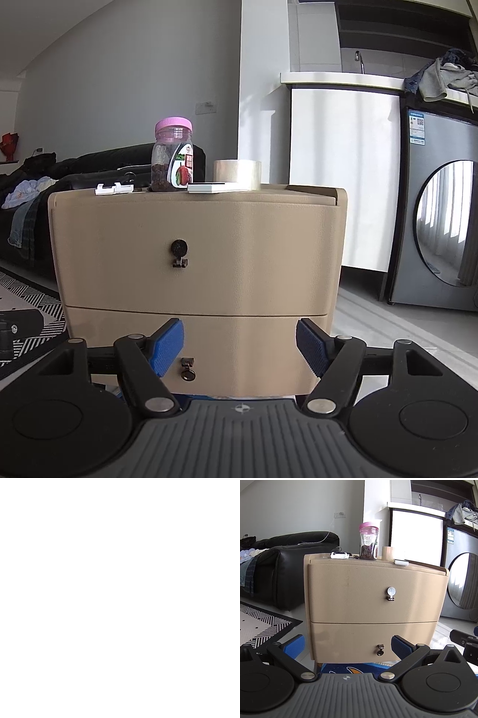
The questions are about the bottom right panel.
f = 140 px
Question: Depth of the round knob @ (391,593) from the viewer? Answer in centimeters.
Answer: 33.8

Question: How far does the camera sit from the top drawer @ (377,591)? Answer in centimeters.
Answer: 33.9

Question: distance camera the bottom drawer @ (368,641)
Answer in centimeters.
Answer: 38.7

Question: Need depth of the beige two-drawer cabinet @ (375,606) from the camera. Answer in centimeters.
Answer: 35.2

